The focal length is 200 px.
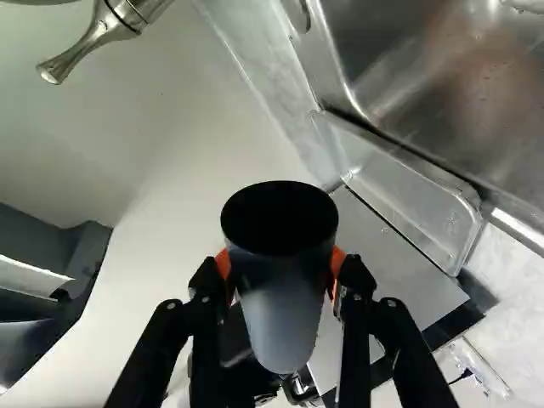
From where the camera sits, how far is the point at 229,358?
1.601ft

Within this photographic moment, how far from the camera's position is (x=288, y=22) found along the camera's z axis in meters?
0.298

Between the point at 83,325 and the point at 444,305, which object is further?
the point at 83,325

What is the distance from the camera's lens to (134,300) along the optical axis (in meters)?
0.624

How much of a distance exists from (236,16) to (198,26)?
0.207ft

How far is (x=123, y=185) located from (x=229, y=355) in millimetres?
455

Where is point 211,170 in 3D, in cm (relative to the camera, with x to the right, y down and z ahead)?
(-15.5, -9.4, 46.0)

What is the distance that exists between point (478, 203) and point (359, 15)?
9.80 inches

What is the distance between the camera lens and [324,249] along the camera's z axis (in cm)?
10.6

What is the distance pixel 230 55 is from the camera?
0.332 meters

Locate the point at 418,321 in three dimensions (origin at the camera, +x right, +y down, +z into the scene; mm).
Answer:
(222, 176, 322)

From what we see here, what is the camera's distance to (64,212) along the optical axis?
399mm

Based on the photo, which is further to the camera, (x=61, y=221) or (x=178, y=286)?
(x=178, y=286)

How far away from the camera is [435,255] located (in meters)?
0.355

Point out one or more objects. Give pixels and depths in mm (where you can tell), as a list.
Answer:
- tray [408,195]: 339 mm
- cup [286,306]
- shiny metal sink [484,76]

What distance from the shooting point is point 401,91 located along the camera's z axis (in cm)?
28.2

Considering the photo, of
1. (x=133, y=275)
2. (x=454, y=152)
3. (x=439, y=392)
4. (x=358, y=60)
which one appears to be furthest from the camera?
(x=133, y=275)

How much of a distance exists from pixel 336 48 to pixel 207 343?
0.333 m
